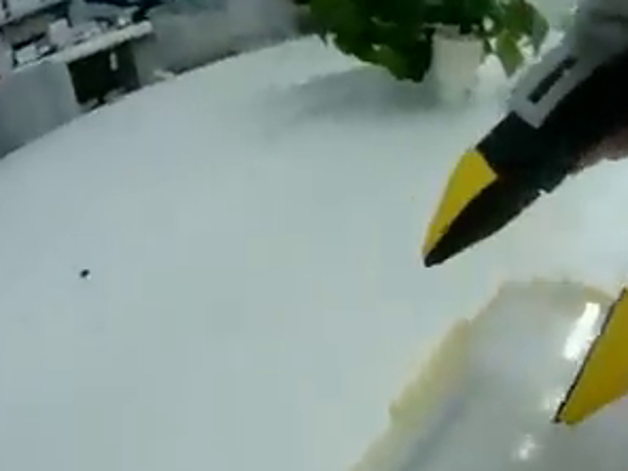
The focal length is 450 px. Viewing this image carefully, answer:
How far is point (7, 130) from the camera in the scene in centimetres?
79.3

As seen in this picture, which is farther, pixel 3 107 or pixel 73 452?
pixel 3 107

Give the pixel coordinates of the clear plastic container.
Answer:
[514, 429]

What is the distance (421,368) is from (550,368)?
8.8 cm

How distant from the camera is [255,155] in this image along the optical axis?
1.823ft

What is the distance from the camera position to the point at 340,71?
35.05 inches

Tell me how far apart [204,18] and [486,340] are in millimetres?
2307

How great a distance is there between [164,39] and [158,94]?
1.43 meters

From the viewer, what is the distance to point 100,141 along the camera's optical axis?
0.71m

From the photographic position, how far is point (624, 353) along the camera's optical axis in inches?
3.90

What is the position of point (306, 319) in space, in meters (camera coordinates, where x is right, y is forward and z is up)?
(-0.005, 0.312, -0.059)

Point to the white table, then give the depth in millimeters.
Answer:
[119,302], 348 millimeters

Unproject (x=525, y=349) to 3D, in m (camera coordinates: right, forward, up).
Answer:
(0.141, 0.269, -0.072)

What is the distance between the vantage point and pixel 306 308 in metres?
0.32

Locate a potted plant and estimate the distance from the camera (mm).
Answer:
[427, 5], 556 mm

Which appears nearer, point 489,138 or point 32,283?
point 489,138

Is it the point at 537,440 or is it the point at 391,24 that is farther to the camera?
the point at 391,24

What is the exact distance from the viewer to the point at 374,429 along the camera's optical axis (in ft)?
0.77

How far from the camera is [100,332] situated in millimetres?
320

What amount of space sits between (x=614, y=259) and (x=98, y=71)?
4.15m
